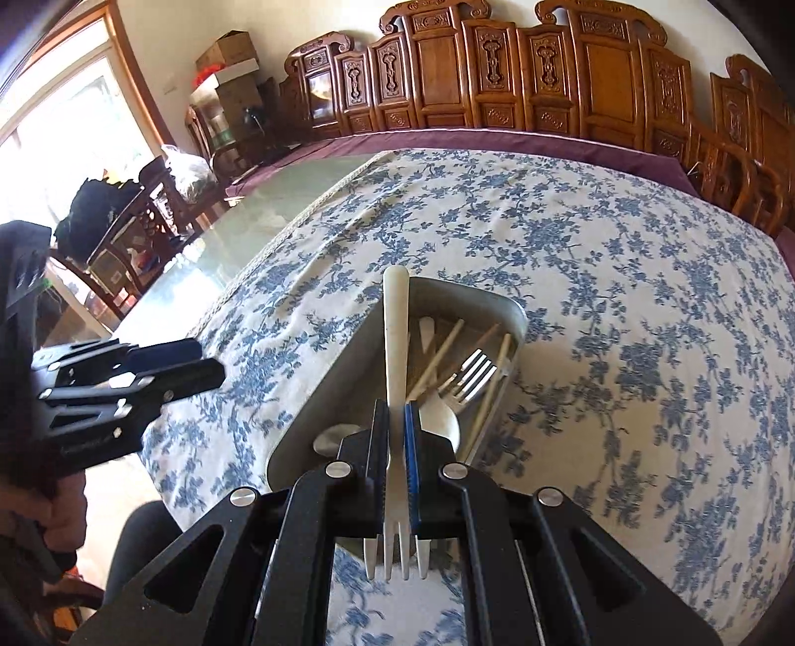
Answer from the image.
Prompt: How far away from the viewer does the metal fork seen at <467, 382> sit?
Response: 22.4cm

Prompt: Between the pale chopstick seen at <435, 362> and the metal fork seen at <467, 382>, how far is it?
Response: 3.8cm

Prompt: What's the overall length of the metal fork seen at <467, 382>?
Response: 4.7cm

